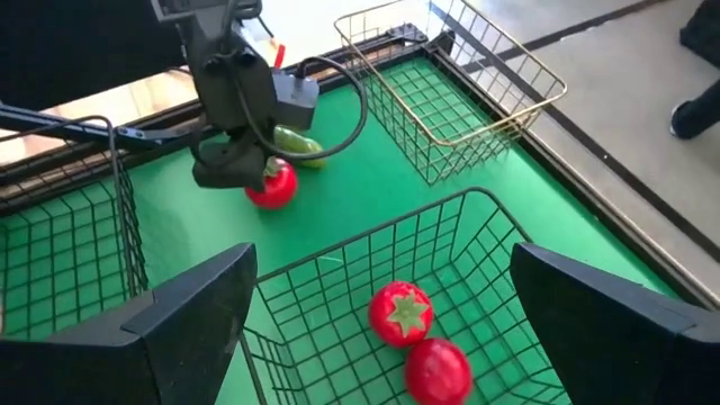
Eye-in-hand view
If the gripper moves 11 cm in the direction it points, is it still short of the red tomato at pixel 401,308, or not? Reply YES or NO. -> YES
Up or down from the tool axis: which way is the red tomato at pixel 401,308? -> Down
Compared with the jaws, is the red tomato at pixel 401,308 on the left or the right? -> Right
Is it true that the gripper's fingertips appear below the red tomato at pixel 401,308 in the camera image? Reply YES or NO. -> NO
